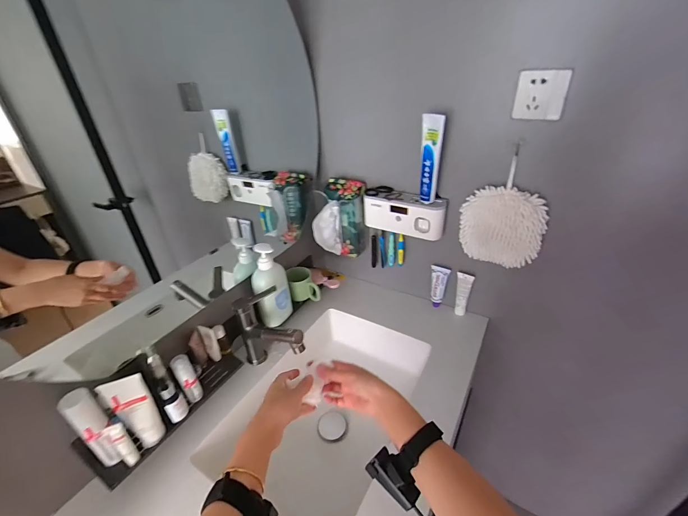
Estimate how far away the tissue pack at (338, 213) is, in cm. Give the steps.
Opposite edges: (339, 177), (339, 255)
Physical span ~ 22.1 cm
Span in pixels = 255 - 177 = 78 px
Focal length ~ 320 px
Distance from the camera = focal length * physical span / span in pixels = 320 * 22.1 / 78 = 90.7 cm
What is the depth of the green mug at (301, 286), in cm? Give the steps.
Opposite edges: (299, 266), (299, 302)
Physical span ~ 10.0 cm
Span in pixels = 302 - 266 = 36 px
Distance from the camera = focal length * physical span / span in pixels = 320 * 10.0 / 36 = 88.9 cm
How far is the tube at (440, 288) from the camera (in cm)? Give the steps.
Opposite edges: (445, 267), (433, 306)
Physical span ~ 11.9 cm
Span in pixels = sqrt((445 - 433)**2 + (306 - 267)**2) = 41 px
Distance from the camera = focal length * physical span / span in pixels = 320 * 11.9 / 41 = 92.9 cm
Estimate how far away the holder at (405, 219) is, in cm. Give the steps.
Opposite edges: (364, 208), (445, 220)
Physical span ~ 22.0 cm
Span in pixels = sqrt((445 - 364)**2 + (220 - 208)**2) = 82 px
Distance from the camera = focal length * physical span / span in pixels = 320 * 22.0 / 82 = 85.9 cm
